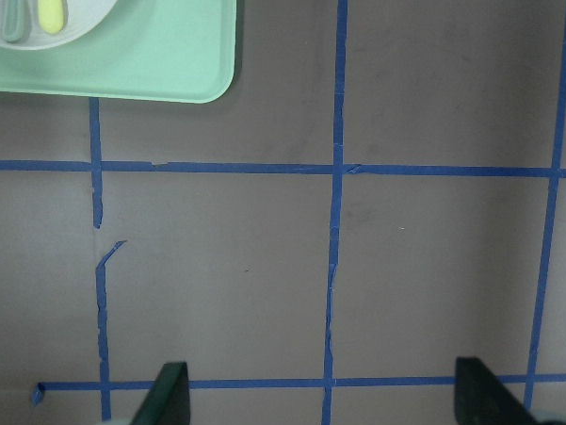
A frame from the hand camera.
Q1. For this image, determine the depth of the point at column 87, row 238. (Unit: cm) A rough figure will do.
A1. 45

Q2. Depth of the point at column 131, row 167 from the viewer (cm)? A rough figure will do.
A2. 44

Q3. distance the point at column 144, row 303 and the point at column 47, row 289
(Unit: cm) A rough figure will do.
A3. 10

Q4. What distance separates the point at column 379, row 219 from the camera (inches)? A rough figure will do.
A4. 18

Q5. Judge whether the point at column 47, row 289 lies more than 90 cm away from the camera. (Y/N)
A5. N.

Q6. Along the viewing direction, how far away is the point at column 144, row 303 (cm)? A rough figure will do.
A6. 46

